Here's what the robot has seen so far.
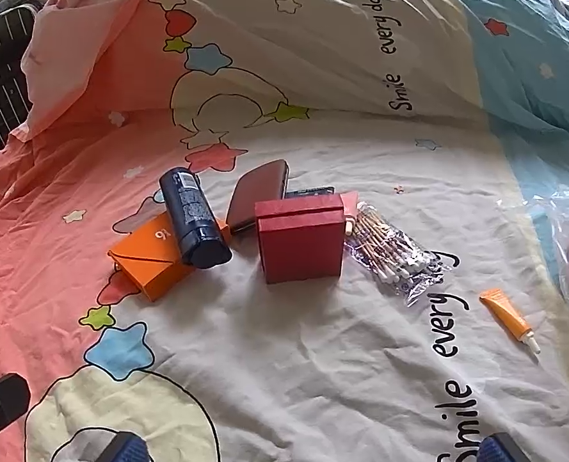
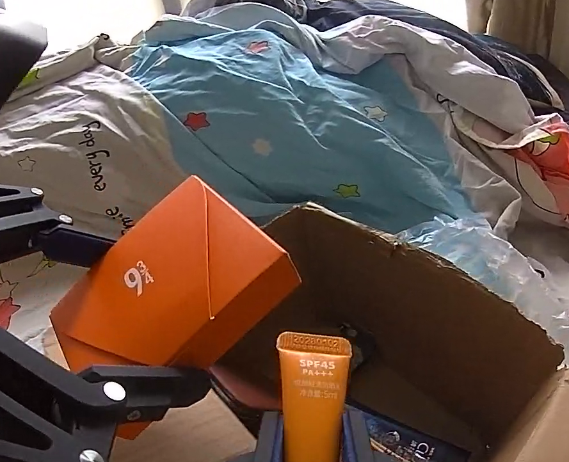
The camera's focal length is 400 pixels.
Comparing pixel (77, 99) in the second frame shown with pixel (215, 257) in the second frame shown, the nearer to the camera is pixel (215, 257) in the second frame shown.
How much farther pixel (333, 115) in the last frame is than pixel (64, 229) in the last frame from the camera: 0.343 m.
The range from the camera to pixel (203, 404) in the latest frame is 0.196 m.
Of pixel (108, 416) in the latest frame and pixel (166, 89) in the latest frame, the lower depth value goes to pixel (108, 416) in the latest frame.
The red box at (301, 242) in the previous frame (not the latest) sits 0.312 m from the camera.
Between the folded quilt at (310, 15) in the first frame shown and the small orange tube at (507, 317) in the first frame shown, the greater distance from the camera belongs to the folded quilt.
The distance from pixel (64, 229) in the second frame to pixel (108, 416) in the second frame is 0.099 m.
